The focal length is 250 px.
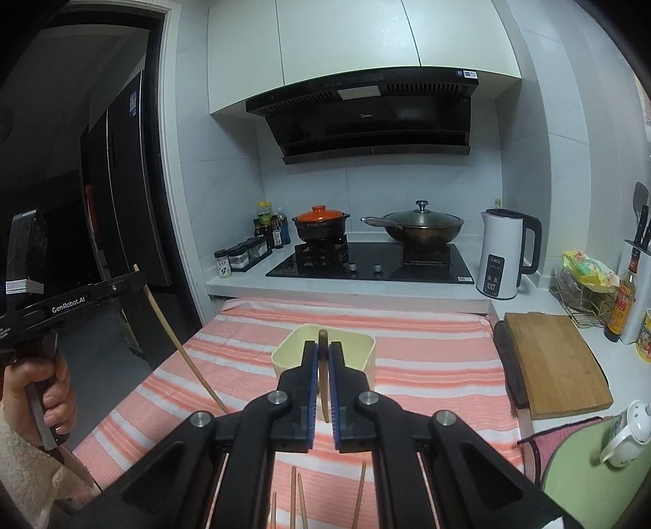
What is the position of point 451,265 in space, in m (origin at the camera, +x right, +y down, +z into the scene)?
(0.473, -0.056, 0.825)

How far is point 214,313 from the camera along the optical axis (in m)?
1.004

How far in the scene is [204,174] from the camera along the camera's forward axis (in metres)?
0.894

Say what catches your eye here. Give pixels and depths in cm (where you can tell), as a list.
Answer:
- orange-lidded pot [322, 224]: 95.1 cm
- cutting board [553, 361]
- cream utensil box [285, 355]: 44.4 cm
- white kettle [504, 252]: 53.7 cm
- striped tablecloth [427, 366]: 49.5 cm
- stove [365, 264]: 94.1 cm

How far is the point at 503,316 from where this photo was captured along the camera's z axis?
1.676 feet

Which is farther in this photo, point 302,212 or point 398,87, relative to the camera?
point 302,212

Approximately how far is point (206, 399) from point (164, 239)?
675mm

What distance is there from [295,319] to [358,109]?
85.1 cm

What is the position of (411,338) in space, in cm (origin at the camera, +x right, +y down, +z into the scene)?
(22.6, 14.5, 59.0)

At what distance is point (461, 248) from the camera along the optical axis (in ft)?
3.291

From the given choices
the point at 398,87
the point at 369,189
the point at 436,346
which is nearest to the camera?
the point at 436,346

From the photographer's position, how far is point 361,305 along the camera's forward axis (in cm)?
74.0

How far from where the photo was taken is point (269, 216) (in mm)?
1247

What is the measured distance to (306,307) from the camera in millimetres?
764

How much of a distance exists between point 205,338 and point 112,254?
44.21 inches

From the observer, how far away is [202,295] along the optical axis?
3.102ft

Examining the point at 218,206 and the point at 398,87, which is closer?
the point at 398,87

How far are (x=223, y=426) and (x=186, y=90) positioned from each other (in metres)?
1.160
